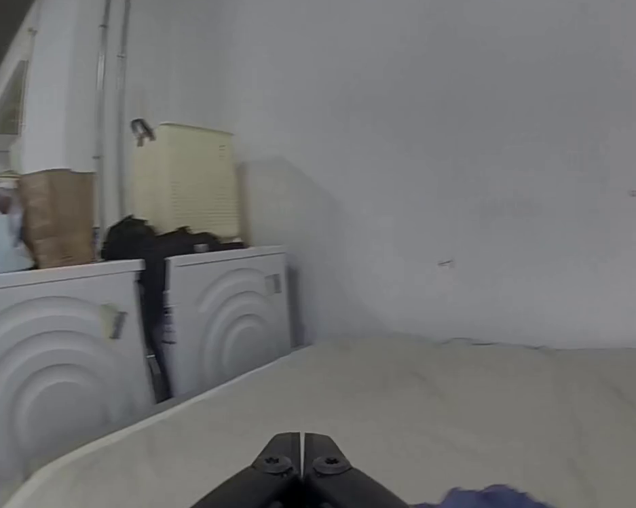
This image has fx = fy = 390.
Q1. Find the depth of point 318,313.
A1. 5.1 feet

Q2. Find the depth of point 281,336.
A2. 4.7 feet

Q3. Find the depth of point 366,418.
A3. 2.2 feet

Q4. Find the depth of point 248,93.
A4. 5.5 feet

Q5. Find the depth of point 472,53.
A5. 3.7 feet

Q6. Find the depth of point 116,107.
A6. 5.7 feet

